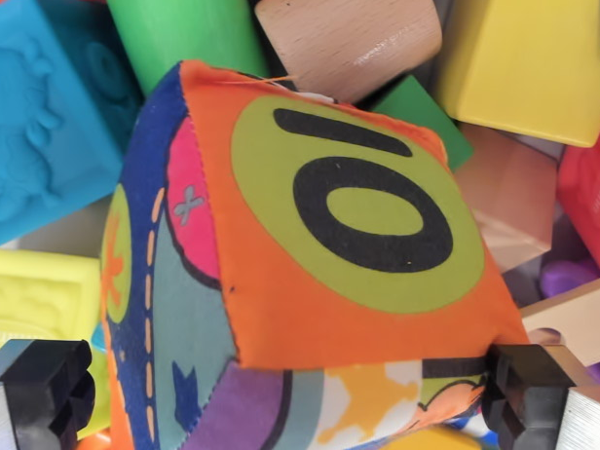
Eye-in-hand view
more distant of the spot at pixel (458, 313) / the spot at pixel (442, 128): the spot at pixel (442, 128)
camera-to-spot at pixel (455, 283) distance: 105 mm
depth at the spot at pixel (301, 211): 93 mm
the spot at pixel (139, 207) or the spot at pixel (11, 295) farther away: the spot at pixel (11, 295)
the spot at pixel (137, 375) distance to camera: 102 mm
